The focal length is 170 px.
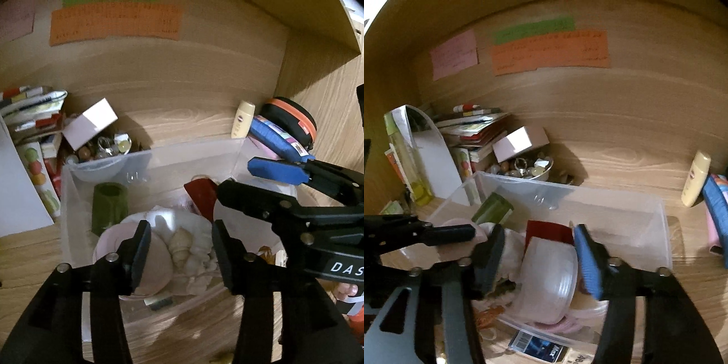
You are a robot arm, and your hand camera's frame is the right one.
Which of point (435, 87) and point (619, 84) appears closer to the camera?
point (619, 84)

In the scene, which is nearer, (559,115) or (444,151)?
(444,151)

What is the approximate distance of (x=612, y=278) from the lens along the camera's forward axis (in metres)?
0.067

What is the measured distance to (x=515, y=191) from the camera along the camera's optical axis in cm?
23.8

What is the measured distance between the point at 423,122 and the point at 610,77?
0.300 m

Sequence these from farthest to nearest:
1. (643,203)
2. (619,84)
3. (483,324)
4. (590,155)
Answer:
(590,155) > (619,84) > (643,203) > (483,324)

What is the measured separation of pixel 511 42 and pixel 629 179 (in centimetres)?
33.5

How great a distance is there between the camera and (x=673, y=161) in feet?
0.831

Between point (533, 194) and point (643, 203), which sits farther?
point (533, 194)

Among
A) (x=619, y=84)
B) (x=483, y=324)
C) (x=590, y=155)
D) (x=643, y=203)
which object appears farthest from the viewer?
(x=590, y=155)

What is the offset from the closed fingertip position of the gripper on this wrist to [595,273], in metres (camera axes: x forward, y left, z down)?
(-0.054, -0.029, 0.005)

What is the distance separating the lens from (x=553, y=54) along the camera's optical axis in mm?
224

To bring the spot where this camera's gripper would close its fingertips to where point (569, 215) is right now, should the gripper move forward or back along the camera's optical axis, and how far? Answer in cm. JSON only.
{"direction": "forward", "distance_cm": 10.6}

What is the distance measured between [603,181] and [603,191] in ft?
0.479

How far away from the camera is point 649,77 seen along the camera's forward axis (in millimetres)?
196

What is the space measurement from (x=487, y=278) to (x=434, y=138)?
9.84 inches

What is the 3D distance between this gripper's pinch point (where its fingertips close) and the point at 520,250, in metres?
0.039

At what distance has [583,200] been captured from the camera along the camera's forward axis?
208 mm

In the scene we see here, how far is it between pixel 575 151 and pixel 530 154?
0.085 m

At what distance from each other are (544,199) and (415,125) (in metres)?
0.262

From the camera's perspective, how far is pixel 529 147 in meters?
0.258

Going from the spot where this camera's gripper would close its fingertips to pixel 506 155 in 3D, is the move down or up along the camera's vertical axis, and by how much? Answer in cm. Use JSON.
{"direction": "up", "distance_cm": 8.3}

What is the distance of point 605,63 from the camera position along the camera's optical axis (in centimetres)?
21.0

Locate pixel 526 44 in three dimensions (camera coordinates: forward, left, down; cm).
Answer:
(22.4, 3.1, -23.4)

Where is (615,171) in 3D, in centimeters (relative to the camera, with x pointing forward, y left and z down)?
(31.0, -13.2, -2.0)

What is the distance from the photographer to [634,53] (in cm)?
18.3

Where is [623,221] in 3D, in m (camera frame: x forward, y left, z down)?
(0.206, -0.102, 0.051)
